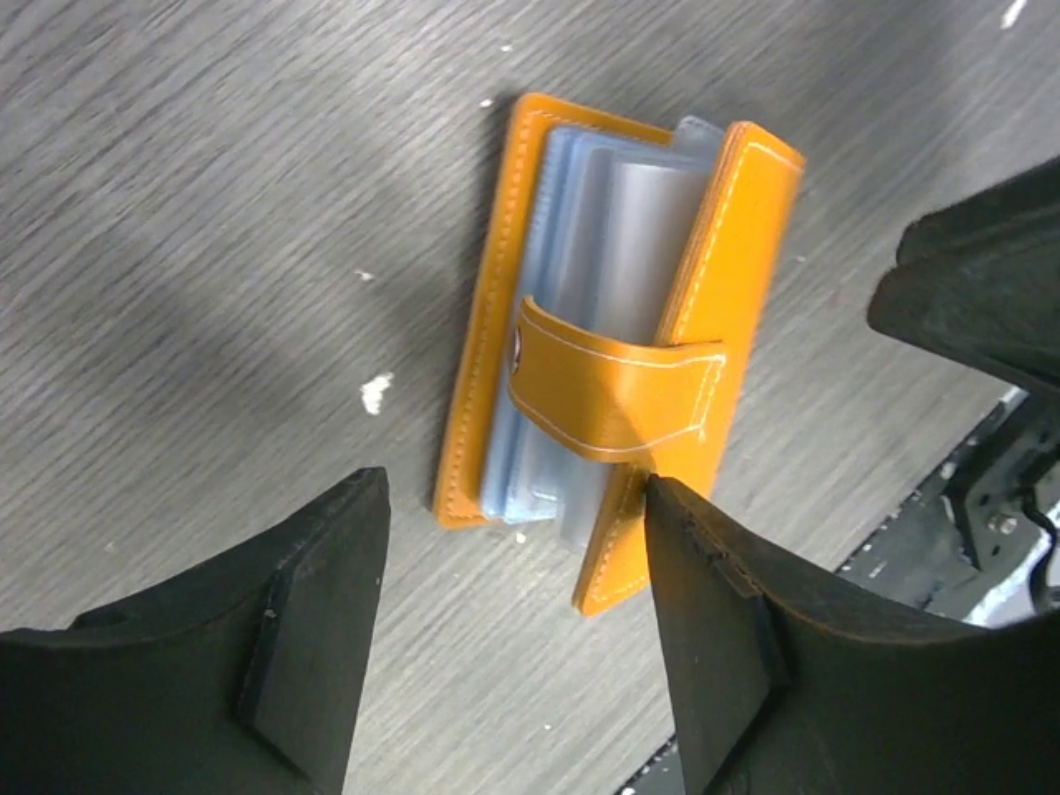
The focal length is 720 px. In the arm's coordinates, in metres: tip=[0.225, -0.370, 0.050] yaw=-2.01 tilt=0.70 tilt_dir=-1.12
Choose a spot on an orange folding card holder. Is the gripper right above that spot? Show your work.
Orange folding card holder: at (626, 401)
Going straight down, the gripper lands at: (459, 442)
Error right in the picture ~ 0.014 m
Error up in the picture ~ 0.023 m
Picture right, in the arm's axes = (cos(yaw), sin(yaw)) = (cos(-2.01), sin(-2.01)) = (-0.425, -0.905)
Picture up, in the arm's axes = (-sin(yaw), cos(yaw)) = (0.905, -0.425)
Move = error right * picture right + error up * picture up = 0.014 * (-0.425, -0.905) + 0.023 * (0.905, -0.425) = (0.015, -0.022) m
New position = tip + move = (0.225, -0.370) + (0.015, -0.022) = (0.240, -0.392) m
Distance to move = sqrt(0.015**2 + (-0.022)**2) = 0.027 m
Lined up (within 0.02 m)? 0.027 >= 0.02, so no
